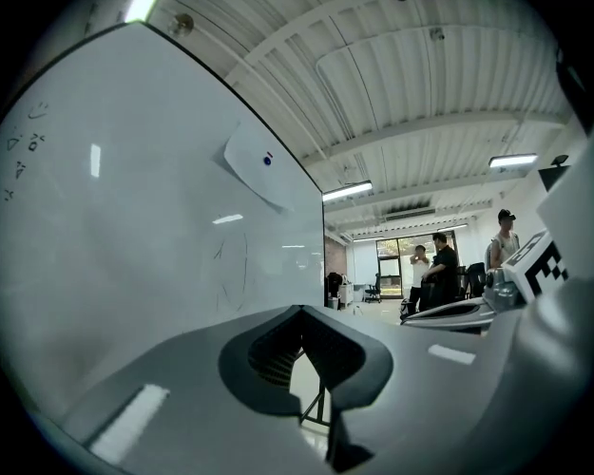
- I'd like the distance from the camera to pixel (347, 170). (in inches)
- ~88.5 in
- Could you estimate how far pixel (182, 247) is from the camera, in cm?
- ~21.1 cm
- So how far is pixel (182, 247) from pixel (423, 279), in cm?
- ~289.6 cm
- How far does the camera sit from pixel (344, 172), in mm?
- ~2299 mm
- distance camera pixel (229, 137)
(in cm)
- ~31.5 cm
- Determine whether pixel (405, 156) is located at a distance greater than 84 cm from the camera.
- yes
